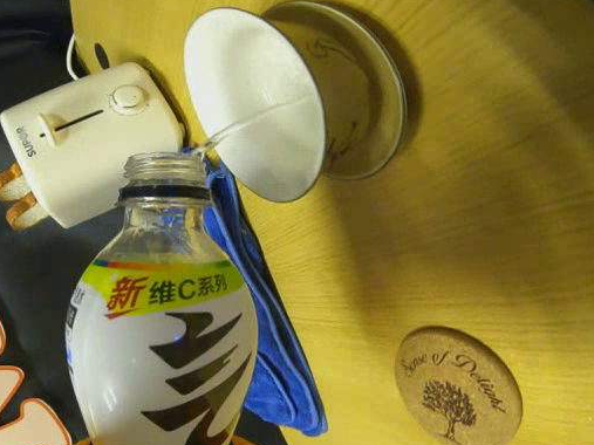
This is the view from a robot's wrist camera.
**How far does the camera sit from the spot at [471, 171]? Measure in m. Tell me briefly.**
The spot at [471, 171] sits about 0.140 m away.

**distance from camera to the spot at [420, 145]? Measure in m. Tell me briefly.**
That's 0.156 m.

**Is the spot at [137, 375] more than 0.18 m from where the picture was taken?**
no

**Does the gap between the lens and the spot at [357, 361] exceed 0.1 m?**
yes

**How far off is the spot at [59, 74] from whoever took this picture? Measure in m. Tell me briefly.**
Looks like 0.522 m.

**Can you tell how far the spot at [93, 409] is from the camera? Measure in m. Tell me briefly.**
About 0.073 m.

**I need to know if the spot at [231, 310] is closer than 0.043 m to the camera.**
no

